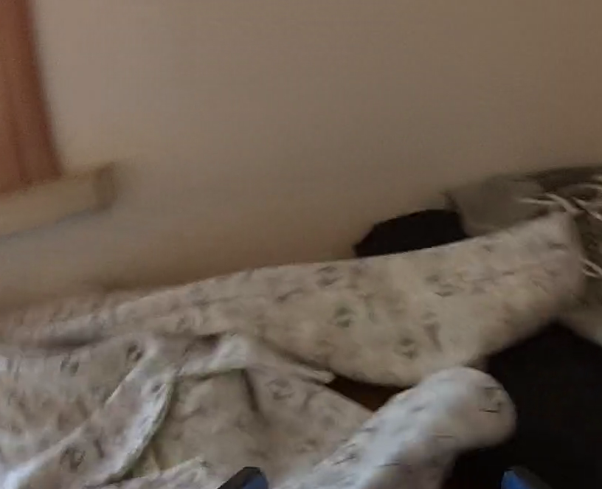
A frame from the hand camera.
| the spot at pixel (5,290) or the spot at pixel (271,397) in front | spot at pixel (271,397) |
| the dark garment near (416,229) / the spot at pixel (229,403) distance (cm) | 21.3 |
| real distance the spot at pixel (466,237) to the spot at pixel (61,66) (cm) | 33.5 |
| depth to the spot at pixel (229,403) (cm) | 23.9 |
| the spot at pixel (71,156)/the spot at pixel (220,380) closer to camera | spot at pixel (220,380) |
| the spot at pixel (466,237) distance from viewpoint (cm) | 36.5 |
